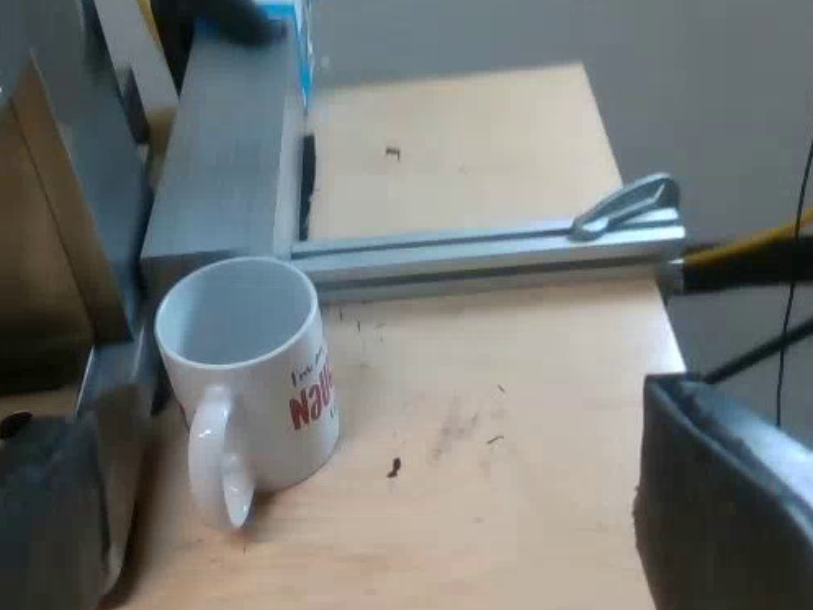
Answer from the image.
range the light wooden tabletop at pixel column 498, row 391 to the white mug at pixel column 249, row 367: 16.2 centimetres
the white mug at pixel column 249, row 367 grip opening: 7.6 centimetres
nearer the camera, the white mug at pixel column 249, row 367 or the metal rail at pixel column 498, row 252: the white mug
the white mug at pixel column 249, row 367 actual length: 12.0 centimetres
